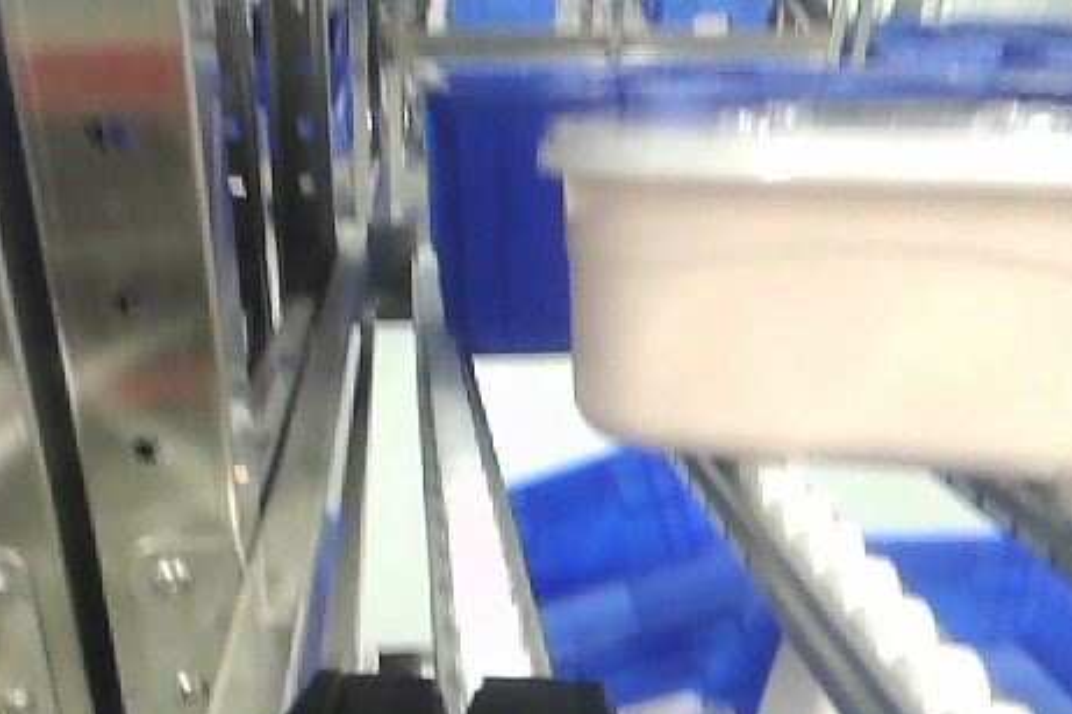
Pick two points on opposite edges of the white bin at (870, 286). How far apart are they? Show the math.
Actual size ≈ 15.4 cm
Endpoints: (870, 119), (870, 457)
Apparent size = 457 - 119 = 338 px
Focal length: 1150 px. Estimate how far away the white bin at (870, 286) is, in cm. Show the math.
Depth = focal length × actual size / apparent size = 1150 × 15.4 / 338 = 52.4 cm
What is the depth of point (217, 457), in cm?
35.7
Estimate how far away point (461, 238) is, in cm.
77.8
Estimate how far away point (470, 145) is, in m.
0.761
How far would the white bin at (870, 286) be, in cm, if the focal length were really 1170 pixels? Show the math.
Depth = focal length × actual size / apparent size = 1170 × 15.4 / 338 = 53.3 cm
